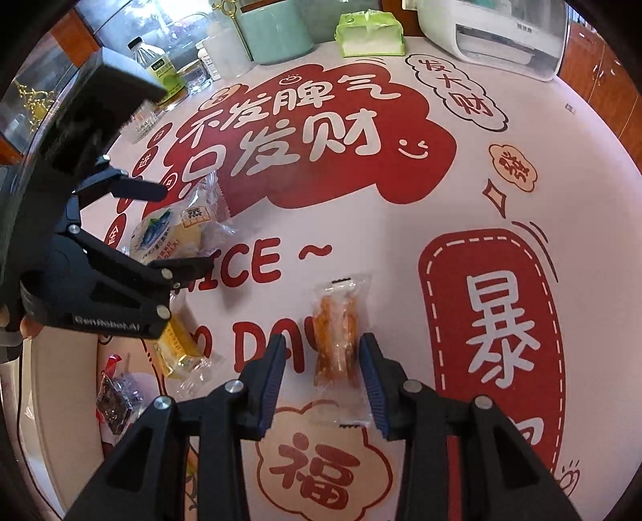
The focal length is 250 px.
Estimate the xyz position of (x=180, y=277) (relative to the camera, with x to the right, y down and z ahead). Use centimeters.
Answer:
(-8.4, 0.1, 12.9)

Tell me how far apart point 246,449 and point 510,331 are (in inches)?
6.69

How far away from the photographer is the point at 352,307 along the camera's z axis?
122 millimetres

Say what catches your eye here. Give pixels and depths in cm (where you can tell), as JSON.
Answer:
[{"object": "dark snack packet", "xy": [114, 400]}, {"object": "teal canister", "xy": [277, 28]}, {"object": "white appliance", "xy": [498, 31]}, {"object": "bench", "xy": [401, 249], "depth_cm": 13.9}, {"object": "yellow snack packet", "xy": [180, 348], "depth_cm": 12.8}, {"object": "orange snack packet", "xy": [337, 344], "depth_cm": 11.4}]

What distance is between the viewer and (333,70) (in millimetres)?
243

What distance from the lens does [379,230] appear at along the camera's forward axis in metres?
0.146

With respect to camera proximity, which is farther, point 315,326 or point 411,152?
point 411,152

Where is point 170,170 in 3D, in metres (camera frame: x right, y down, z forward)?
(-0.179, -0.125, 0.230)

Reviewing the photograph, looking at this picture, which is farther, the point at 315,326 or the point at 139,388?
the point at 139,388

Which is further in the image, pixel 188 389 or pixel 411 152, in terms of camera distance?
pixel 411 152

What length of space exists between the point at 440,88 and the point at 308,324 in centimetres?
28.4

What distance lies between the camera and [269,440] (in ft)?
0.378

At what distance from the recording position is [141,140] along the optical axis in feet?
1.032

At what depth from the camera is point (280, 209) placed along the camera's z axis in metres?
0.168

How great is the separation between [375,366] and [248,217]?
0.445 ft

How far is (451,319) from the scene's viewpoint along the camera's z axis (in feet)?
0.391

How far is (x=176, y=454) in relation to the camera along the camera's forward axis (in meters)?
0.050

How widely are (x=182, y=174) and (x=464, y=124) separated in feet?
0.949
